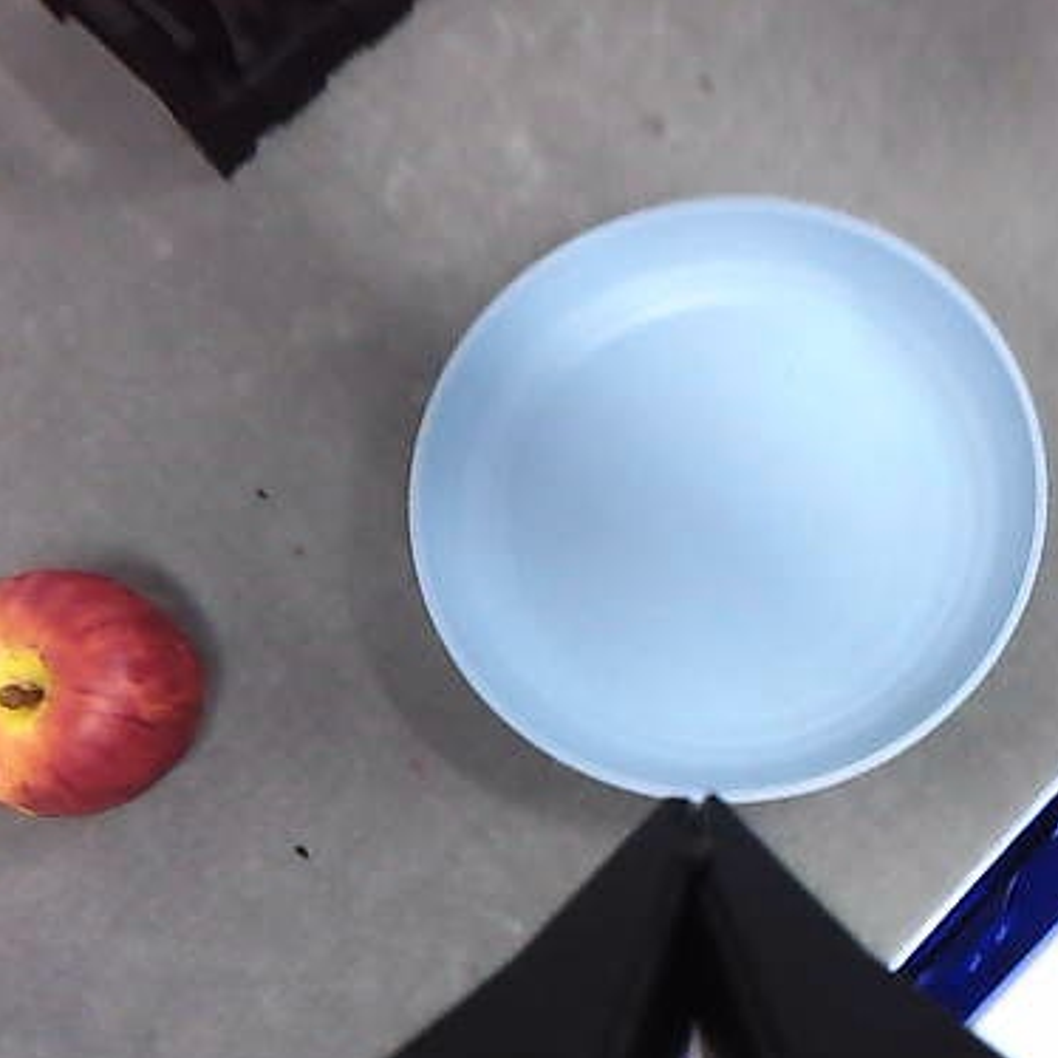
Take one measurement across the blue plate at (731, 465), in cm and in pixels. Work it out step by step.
Actual span ~ 19.7 cm
Opposite edges: (411, 499), (1045, 499)
Span in pixels = 1045 - 411 = 634 px
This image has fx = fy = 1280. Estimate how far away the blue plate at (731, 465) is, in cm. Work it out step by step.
Distance from the camera = focal length * actual span / span in pixels = 1280 * 19.7 / 634 = 39.8 cm
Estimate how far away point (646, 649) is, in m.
0.402
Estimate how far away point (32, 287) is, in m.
0.467
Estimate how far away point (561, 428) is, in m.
0.426
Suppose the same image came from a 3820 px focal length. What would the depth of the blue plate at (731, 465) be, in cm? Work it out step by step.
Distance from the camera = focal length * actual span / span in pixels = 3820 * 19.7 / 634 = 118.7 cm
